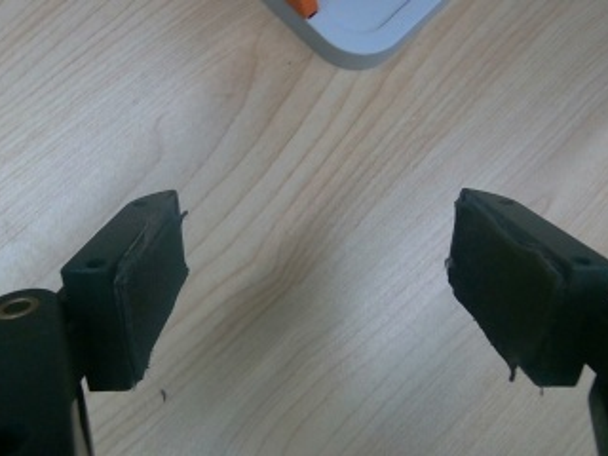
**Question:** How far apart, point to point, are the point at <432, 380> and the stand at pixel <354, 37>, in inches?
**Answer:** 5.5

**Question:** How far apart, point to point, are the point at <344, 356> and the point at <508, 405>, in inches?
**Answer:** 2.7

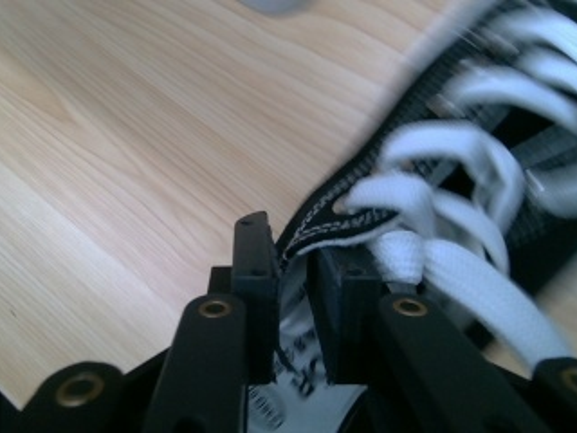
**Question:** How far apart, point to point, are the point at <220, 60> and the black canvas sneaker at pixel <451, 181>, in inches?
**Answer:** 5.2

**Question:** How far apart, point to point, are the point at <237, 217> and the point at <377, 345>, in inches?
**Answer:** 4.5

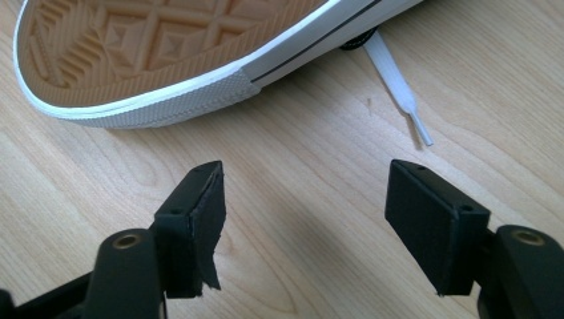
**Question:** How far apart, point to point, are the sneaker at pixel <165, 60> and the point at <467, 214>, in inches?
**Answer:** 3.9

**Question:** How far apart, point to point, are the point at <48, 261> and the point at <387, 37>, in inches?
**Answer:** 8.1

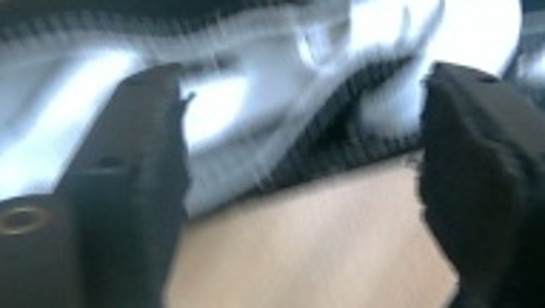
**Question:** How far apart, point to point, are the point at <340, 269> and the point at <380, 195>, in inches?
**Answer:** 1.0

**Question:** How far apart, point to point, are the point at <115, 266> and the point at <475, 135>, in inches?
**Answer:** 2.1

